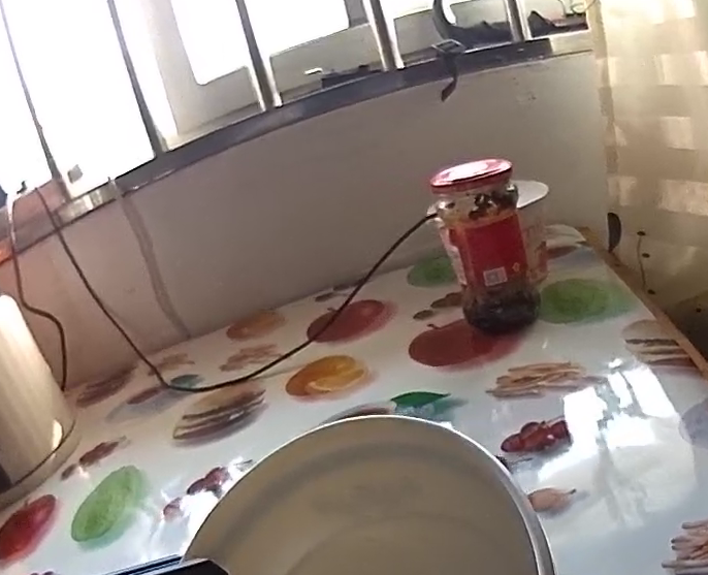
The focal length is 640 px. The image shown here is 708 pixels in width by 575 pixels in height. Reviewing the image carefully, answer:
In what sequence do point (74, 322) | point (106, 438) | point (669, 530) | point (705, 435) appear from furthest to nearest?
point (74, 322), point (106, 438), point (705, 435), point (669, 530)

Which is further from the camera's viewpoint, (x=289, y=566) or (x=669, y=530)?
(x=669, y=530)

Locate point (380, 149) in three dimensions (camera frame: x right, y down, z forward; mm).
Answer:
(23, -156, 706)

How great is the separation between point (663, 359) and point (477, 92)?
0.39 meters

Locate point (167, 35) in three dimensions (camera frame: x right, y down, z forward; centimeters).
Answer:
(-24.8, -32.8, 74.5)

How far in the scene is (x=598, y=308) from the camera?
0.50 metres

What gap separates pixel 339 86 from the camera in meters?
0.69

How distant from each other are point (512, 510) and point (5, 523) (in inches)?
23.50

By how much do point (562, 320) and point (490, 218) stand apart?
4.16 inches

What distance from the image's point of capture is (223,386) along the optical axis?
613mm

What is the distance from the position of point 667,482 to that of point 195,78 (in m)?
0.71

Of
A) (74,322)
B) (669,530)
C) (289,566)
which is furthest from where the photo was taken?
(74,322)

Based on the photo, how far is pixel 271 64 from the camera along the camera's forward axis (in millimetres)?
737

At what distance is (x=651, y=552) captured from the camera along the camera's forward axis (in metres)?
0.26

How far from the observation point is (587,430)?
14.12 inches

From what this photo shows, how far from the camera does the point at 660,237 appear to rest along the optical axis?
22.32 inches

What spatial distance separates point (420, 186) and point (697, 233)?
12.13 inches

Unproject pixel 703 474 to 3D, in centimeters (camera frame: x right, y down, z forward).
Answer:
(18.4, 9.4, 28.8)

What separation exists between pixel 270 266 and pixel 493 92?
320mm

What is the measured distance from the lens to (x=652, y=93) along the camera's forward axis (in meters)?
0.53

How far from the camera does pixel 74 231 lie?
2.472 feet

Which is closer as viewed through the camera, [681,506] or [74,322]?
[681,506]
